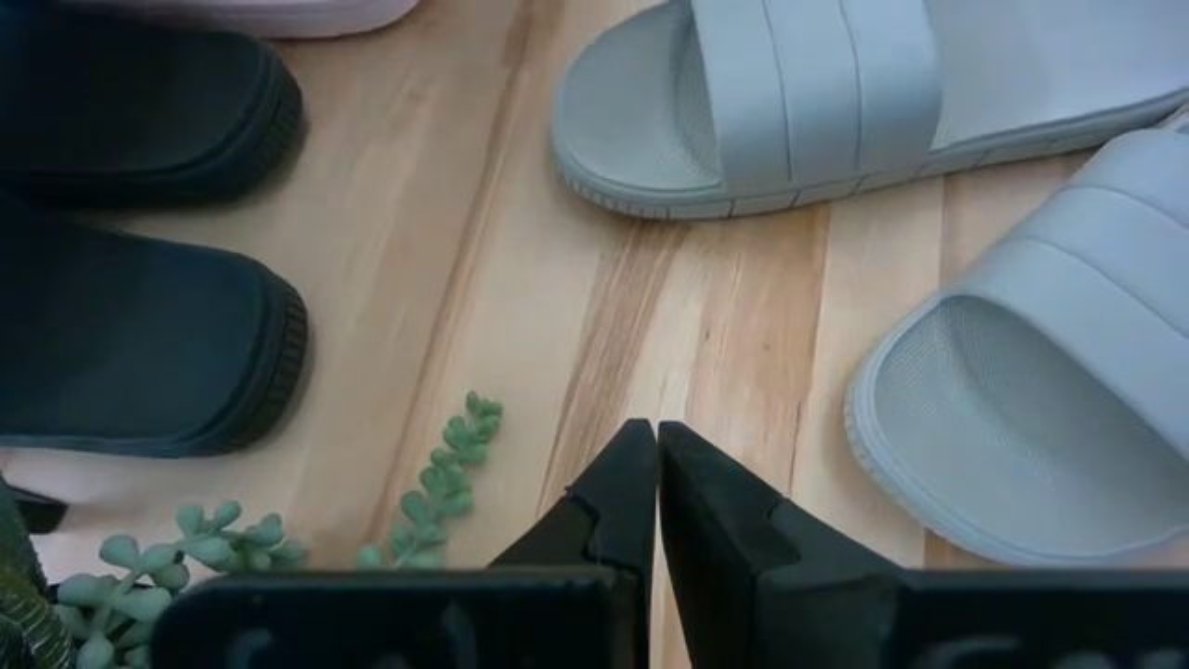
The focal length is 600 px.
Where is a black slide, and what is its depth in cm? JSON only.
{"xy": [155, 327], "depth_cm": 21.2}
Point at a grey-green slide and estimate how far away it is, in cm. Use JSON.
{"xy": [745, 104], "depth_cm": 21.2}
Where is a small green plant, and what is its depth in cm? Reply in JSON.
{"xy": [439, 502], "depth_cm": 21.9}
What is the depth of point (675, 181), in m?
0.23
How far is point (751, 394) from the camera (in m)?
0.24
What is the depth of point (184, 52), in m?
0.25
